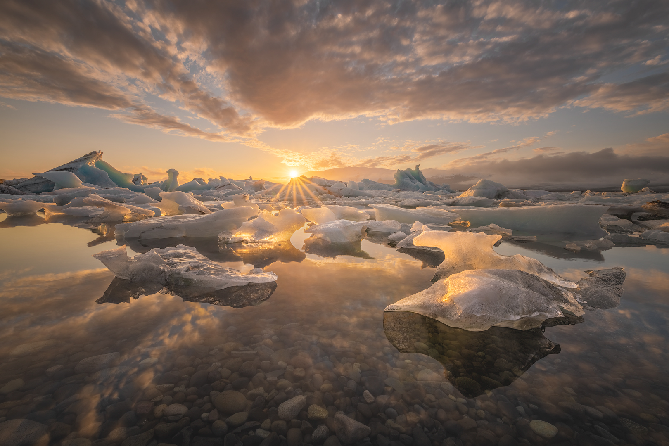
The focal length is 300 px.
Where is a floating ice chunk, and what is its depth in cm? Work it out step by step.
Pixel: (491, 301)
Opposite edges: (389, 305), (580, 306)
Size in pixels = sqrt((580 - 389)^2 + (306 - 305)^2) = 191 px
True size ≈ 90.0 cm
Depth = focal length * true size / size in pixels = 300 * 90.0 / 191 = 141.4 cm
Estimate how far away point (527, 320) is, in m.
1.39
